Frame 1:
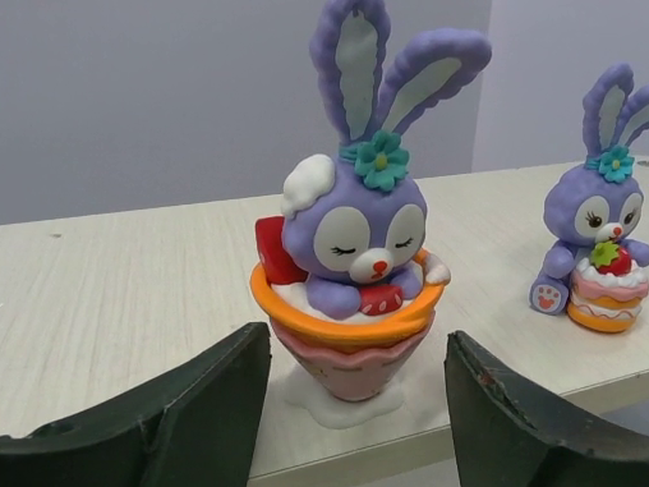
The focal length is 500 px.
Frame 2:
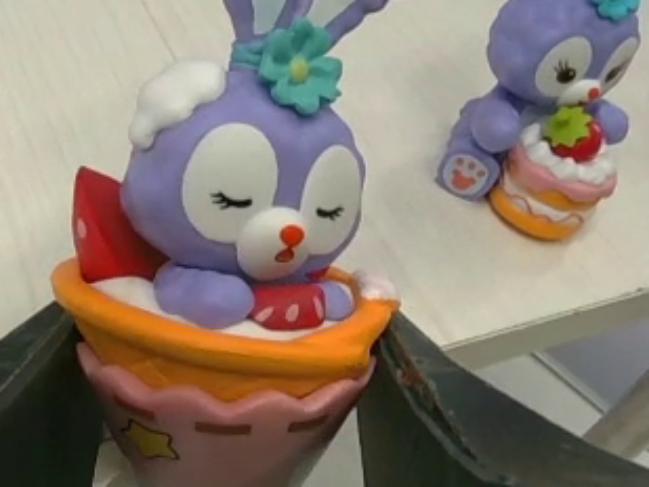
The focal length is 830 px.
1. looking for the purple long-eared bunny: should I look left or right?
right
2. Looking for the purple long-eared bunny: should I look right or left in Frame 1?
right
